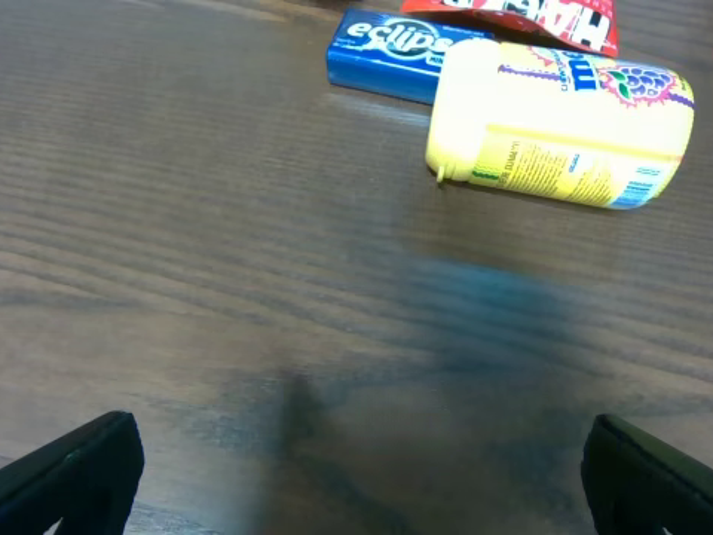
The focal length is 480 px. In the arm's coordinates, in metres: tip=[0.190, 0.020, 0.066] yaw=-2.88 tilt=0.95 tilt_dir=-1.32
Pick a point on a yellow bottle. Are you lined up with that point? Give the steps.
Yellow bottle: at (560, 125)
Spot straight below the gripper: (352, 476)
Gap right in the picture ≈ 0.073 m
Gap up in the picture ≈ 0.113 m
Picture right, in the arm's axes = (cos(yaw), sin(yaw)) = (cos(-2.88), sin(-2.88)) = (-0.966, -0.259)
Picture up, in the arm's axes = (-sin(yaw), cos(yaw)) = (0.259, -0.966)
Move = gap right · picture right + gap up · picture up = 0.073 · (-0.966, -0.259) + 0.113 · (0.259, -0.966) = (-0.041, -0.128) m
New position = tip + move = (0.190, 0.020) + (-0.041, -0.128) = (0.149, -0.108) m
Length of the move = √((-0.041)² + (-0.128)²) = 0.134 m
Lined up (within 0.02 m)? 0.134 ≥ 0.02, so no
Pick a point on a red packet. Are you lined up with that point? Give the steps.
Red packet: at (578, 21)
Spot straight below the gripper: (352, 476)
Gap right in the picture ≈ 0.113 m
Gap up in the picture ≈ 0.213 m
Picture right, in the arm's axes = (cos(yaw), sin(yaw)) = (cos(-2.88), sin(-2.88)) = (-0.966, -0.259)
Picture up, in the arm's axes = (-sin(yaw), cos(yaw)) = (0.259, -0.966)
Move = gap right · picture right + gap up · picture up = 0.113 · (-0.966, -0.259) + 0.213 · (0.259, -0.966) = (-0.054, -0.235) m
New position = tip + move = (0.190, 0.020) + (-0.054, -0.235) = (0.136, -0.215) m
Length of the move = √((-0.054)² + (-0.235)²) = 0.241 m
Lined up (within 0.02 m)? 0.241 ≥ 0.02, so no
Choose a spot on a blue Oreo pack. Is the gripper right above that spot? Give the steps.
Blue Oreo pack: at (389, 46)
Spot straight below the gripper: (352, 476)
Gap right in the picture ≈ 0.015 m
Gap up in the picture ≈ 0.187 m
Picture right, in the arm's axes = (cos(yaw), sin(yaw)) = (cos(-2.88), sin(-2.88)) = (-0.966, -0.259)
Picture up, in the arm's axes = (-sin(yaw), cos(yaw)) = (0.259, -0.966)
Move = gap right · picture right + gap up · picture up = 0.015 · (-0.966, -0.259) + 0.187 · (0.259, -0.966) = (0.034, -0.185) m
New position = tip + move = (0.190, 0.020) + (0.034, -0.185) = (0.224, -0.165) m
Length of the move = √(0.034² + (-0.185)²) = 0.188 m
Lined up (within 0.02 m)? 0.188 ≥ 0.02, so no
